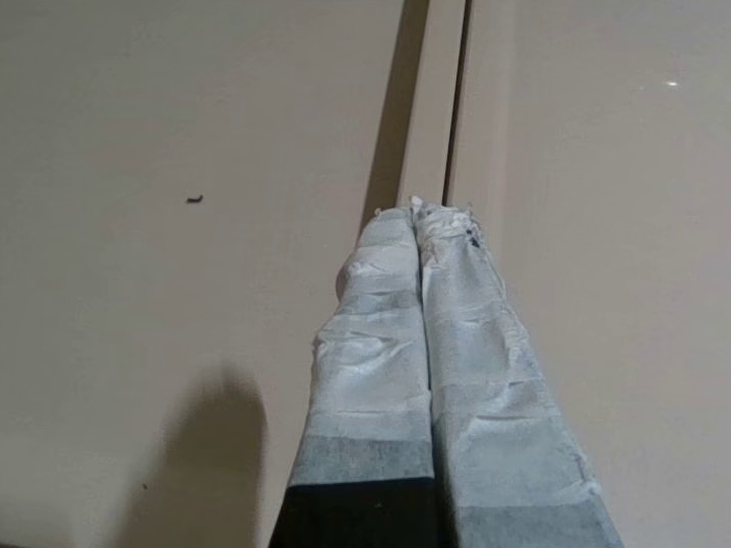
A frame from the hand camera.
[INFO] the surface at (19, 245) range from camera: 24.7 cm
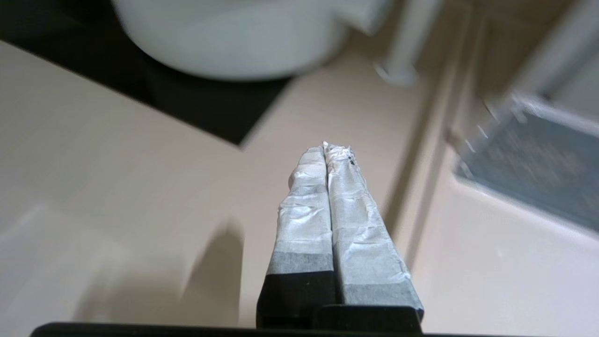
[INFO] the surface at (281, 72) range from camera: 35.2 cm
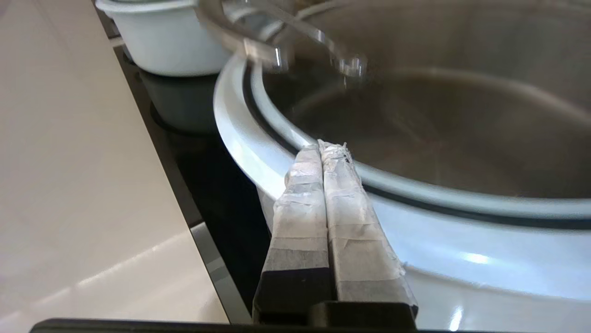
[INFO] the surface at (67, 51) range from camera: 69.1 cm
